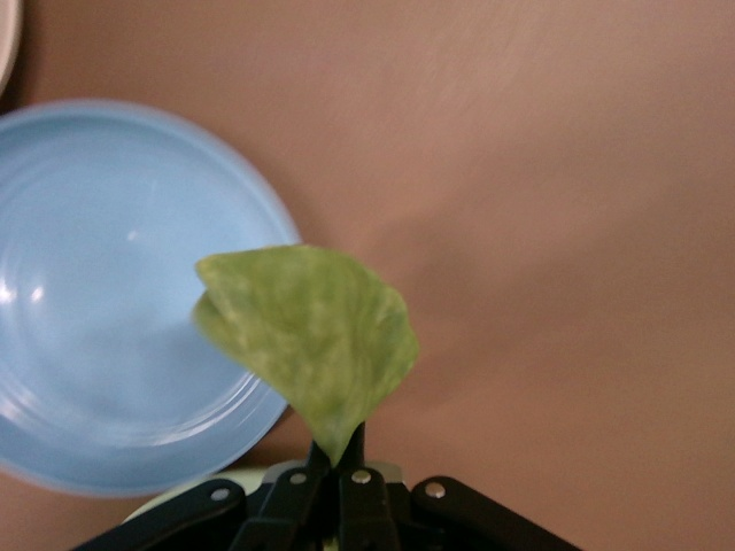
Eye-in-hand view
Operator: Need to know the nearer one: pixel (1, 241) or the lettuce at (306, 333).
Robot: lettuce at (306, 333)
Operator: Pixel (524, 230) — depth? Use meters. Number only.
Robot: 0.249
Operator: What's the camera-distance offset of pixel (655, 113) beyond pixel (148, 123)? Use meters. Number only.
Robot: 0.035
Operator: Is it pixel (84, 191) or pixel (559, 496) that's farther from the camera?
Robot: pixel (559, 496)
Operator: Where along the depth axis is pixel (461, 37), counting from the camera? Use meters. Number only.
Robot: 0.229
